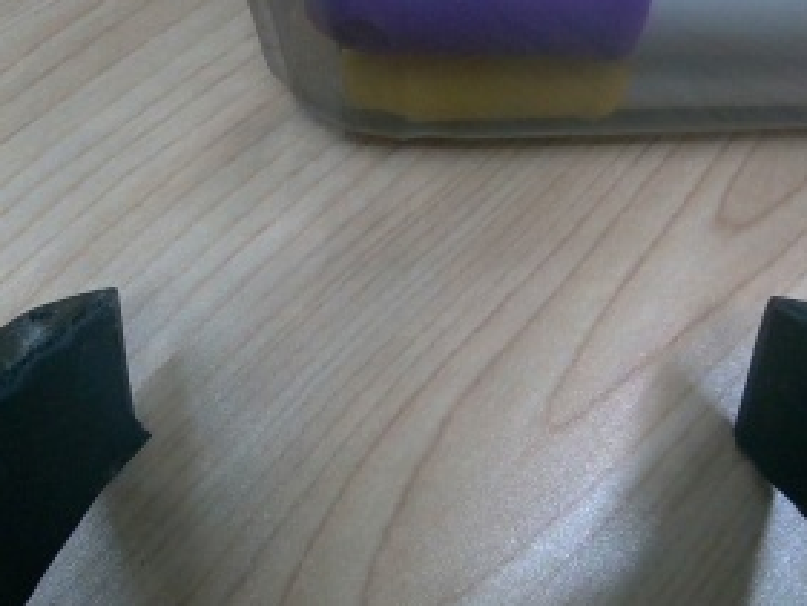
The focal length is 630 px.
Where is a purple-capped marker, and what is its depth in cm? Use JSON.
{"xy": [403, 1], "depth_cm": 8.6}
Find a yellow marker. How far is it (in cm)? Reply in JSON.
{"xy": [423, 87], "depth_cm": 10.5}
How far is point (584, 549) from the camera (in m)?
0.09
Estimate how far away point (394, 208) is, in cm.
11.5
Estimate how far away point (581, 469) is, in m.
0.10
